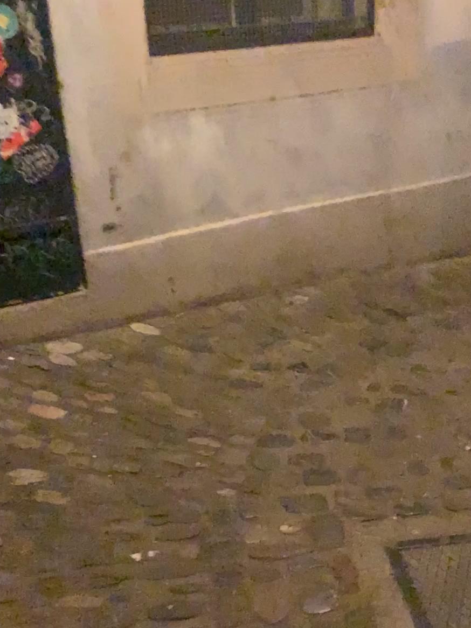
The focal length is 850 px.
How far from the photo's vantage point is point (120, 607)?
1.82m

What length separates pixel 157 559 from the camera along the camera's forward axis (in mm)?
1962

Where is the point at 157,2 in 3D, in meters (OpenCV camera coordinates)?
(-0.28, -1.11, 3.10)

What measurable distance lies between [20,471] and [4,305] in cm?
85

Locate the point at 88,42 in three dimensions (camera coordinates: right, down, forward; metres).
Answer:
(-0.49, -0.91, 2.92)

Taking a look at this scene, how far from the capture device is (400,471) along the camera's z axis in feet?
7.29

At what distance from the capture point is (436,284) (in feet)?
12.0

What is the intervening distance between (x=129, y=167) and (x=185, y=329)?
62cm

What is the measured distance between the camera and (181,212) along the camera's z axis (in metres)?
3.28

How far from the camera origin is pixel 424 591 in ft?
5.88

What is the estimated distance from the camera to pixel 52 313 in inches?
122

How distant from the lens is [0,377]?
2816 millimetres

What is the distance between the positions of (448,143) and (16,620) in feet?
9.61

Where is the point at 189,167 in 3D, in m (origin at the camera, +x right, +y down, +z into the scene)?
(-0.17, -0.55, 3.25)

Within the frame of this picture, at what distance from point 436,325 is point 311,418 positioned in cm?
87

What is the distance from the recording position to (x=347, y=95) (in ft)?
11.7

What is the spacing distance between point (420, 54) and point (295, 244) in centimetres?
98
